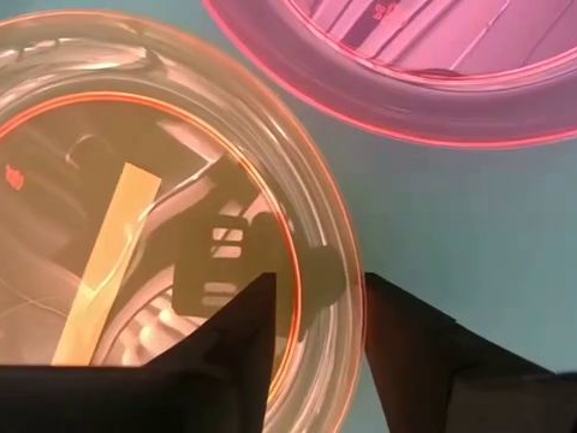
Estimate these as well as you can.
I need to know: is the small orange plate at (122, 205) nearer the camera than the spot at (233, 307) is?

No

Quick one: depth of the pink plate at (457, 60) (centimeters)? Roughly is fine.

It's 9 cm away.

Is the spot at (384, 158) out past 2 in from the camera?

Yes

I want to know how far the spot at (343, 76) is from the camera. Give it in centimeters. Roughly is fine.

Close to 10 cm.

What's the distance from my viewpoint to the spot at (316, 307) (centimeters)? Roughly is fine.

I'd estimate 11 cm.

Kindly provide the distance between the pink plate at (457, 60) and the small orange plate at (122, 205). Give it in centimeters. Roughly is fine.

Best guess: 10 cm.

